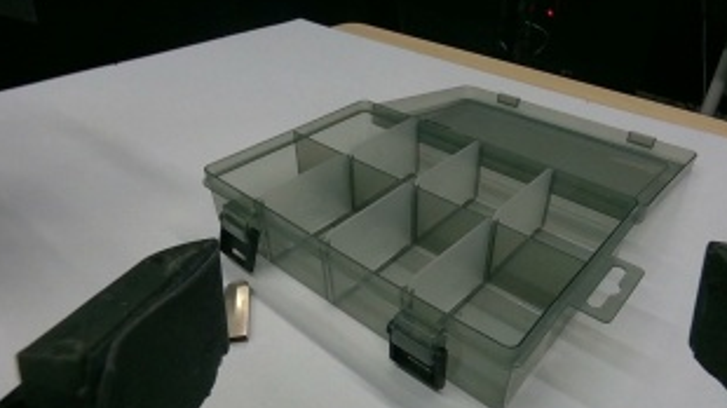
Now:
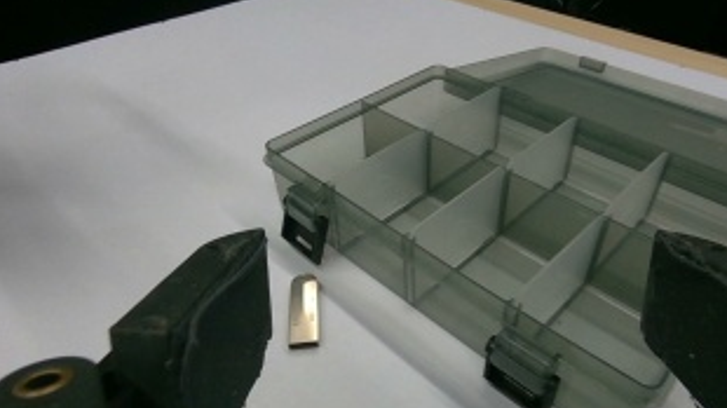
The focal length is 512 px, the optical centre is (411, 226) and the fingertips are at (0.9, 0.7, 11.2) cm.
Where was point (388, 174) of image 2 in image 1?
[314, 193]
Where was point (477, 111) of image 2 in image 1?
[395, 138]
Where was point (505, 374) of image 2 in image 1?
[407, 353]
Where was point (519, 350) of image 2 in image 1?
[413, 328]
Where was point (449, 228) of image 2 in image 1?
[362, 234]
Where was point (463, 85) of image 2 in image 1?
[388, 118]
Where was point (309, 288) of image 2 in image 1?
[241, 292]
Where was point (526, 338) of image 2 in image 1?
[419, 318]
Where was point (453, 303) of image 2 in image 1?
[371, 302]
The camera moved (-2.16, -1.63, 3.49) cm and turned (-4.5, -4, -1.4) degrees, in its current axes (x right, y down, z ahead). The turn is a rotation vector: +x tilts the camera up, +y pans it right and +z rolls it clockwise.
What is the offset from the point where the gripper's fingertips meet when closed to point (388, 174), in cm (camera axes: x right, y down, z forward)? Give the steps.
Same point in image 1: (314, 193)
Lens distortion: small
With the camera's turn undone = (314, 193) rotated by (4.5, 4, 1.4) degrees = (351, 151)
Disparity in x = 351 - 388 = -37 px
Pixels from centre = 351 - 411 = -60 px
Depth = (focal length * move right - pixels from centre * move ahead) / disparity = (512 * (-2.16) - (-60) * 3.49) / (-37) = (-1105.92 - (-209.4)) / (-37) = -896.52 / (-37) = 24.2 cm
Right of the camera = (x - centre x) * depth / focal length = (388 - 411) * 24.2 / 512 = -1.1 cm
Down from the camera = (y - centre y) * depth / focal length = (174 - 226) * 24.2 / 512 = -2.5 cm
Offset = (right, down, depth) - fingertips = (-1.1, -2.5, 24.2) - (0.9, 0.7, 11.2) = (-2.0, -3.2, 13.0) cm
Would closing now pinch that exact spot? no
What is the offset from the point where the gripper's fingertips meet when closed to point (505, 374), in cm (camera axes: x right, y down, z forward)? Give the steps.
Same point in image 1: (407, 353)
Lens distortion: small
With the camera's turn undone = (407, 353) rotated by (4.5, 4, 1.4) degrees = (440, 312)
Disparity in x = 440 - 505 = -65 px
Pixels from centre = 440 - 411 = 29 px
Depth = (focal length * move right - pixels from centre * move ahead) / disparity = (512 * (-2.16) - 29 * 3.49) / (-65) = (-1105.92 - 101.21) / (-65) = -1207.13 / (-65) = 18.6 cm
Right of the camera = (x - centre x) * depth / focal length = (505 - 411) * 18.6 / 512 = 3.4 cm
Down from the camera = (y - centre y) * depth / focal length = (374 - 226) * 18.6 / 512 = 5.4 cm
Offset = (right, down, depth) - fingertips = (3.4, 5.4, 18.6) - (0.9, 0.7, 11.2) = (2.5, 4.7, 7.4) cm
Would closing now pinch that exact spot? no
